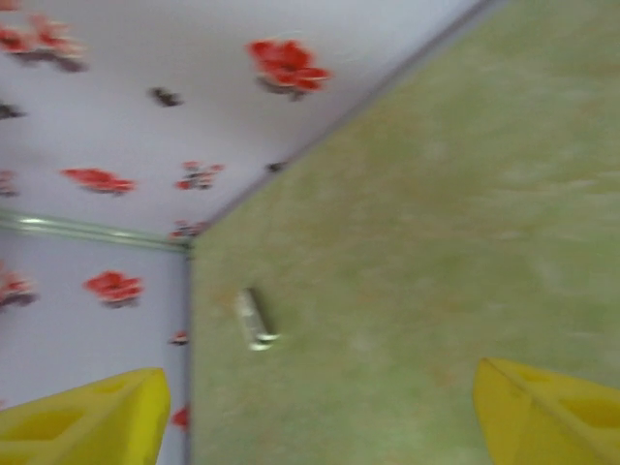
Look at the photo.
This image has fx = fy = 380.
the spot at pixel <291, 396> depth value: 54.9 centimetres
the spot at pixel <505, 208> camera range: 36.0 centimetres
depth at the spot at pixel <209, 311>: 78.2 centimetres
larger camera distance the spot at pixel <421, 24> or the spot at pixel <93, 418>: The spot at pixel <421, 24>
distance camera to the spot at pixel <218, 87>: 51.1 centimetres
